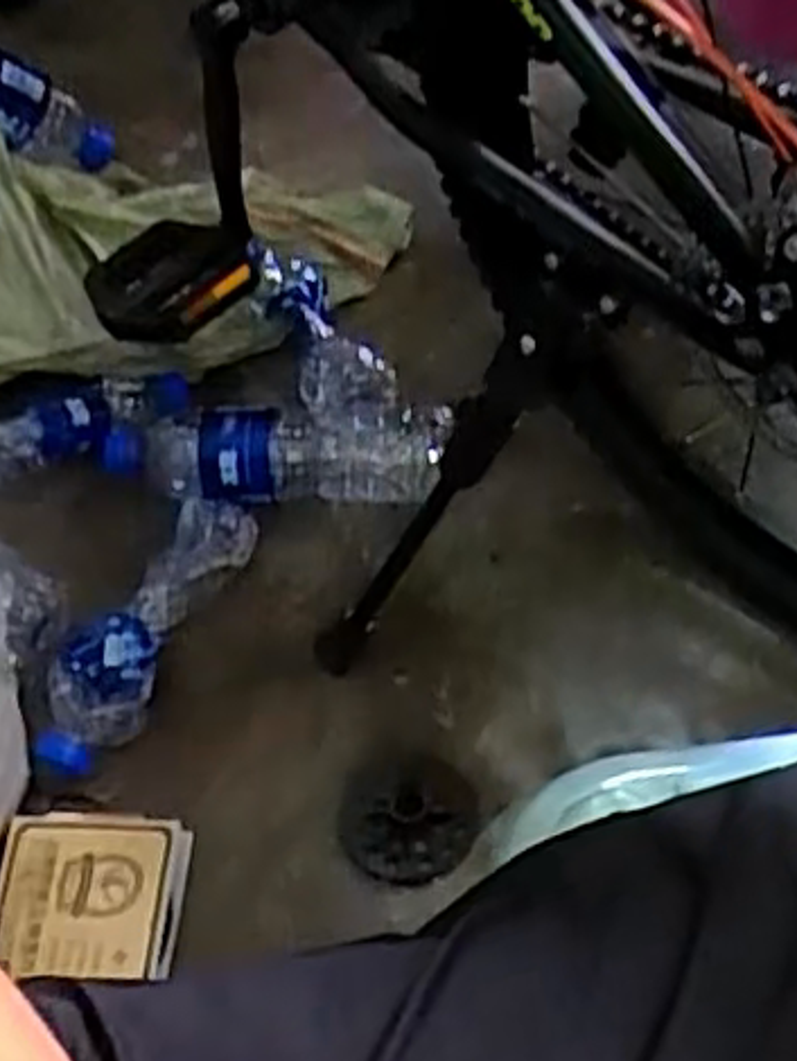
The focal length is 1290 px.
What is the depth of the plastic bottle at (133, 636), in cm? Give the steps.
Endpoints: (220, 502), (46, 770)
Physical size ≈ 19.5 cm
Size in pixels = sqrt((220 - 46)^2 + (770 - 502)^2) = 320 px
Depth = focal length * physical size / size in pixels = 1290 * 19.5 / 320 = 78.6 cm
